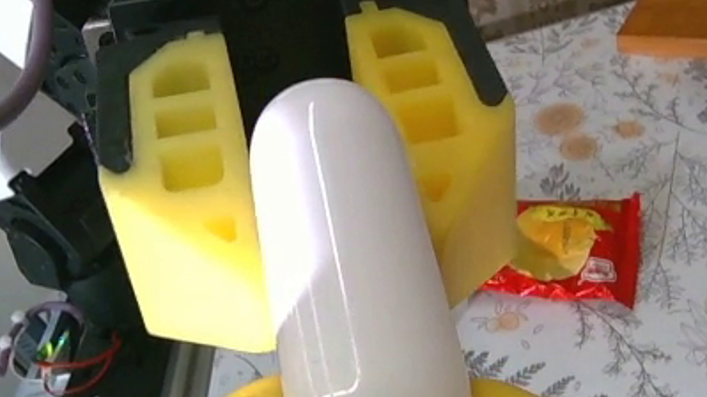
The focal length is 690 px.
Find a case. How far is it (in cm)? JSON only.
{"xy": [353, 302], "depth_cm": 7.9}
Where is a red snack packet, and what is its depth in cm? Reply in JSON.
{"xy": [562, 249], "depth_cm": 42.1}
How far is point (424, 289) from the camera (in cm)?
8.2
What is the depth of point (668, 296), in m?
0.39
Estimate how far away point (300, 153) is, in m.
0.09
